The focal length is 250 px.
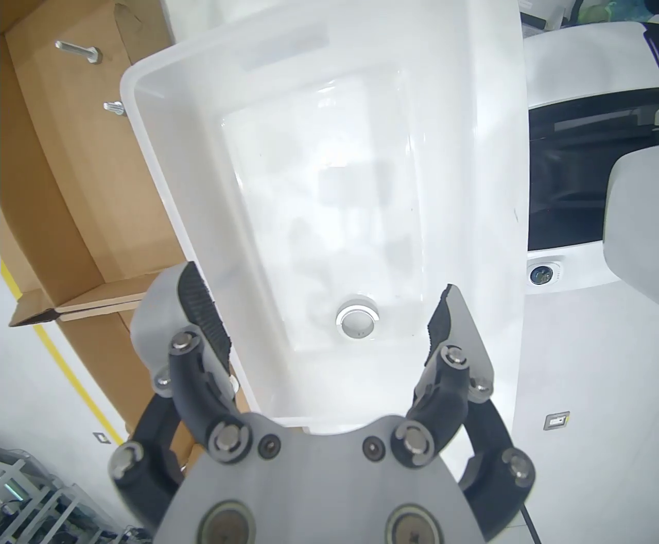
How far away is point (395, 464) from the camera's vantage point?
56mm

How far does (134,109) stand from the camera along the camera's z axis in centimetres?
14.4

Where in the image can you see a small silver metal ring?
(355, 319)

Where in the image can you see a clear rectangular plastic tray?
(319, 153)

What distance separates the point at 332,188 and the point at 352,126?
0.056m

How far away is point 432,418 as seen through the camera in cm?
6.7

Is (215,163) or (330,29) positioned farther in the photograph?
(215,163)

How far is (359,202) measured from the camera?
240 millimetres

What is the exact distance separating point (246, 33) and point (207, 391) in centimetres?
18.2

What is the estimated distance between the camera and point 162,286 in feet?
0.303

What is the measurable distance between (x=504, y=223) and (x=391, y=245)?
108 millimetres

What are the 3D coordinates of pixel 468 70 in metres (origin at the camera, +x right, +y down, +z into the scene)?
(0.120, -0.168, 0.189)

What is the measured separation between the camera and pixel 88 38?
204 mm

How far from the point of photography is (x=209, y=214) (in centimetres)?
20.2

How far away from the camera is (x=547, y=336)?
36.43 inches

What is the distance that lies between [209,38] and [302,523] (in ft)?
0.690

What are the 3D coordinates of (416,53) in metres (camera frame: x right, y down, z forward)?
(0.077, -0.181, 0.190)

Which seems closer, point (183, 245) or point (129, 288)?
point (183, 245)
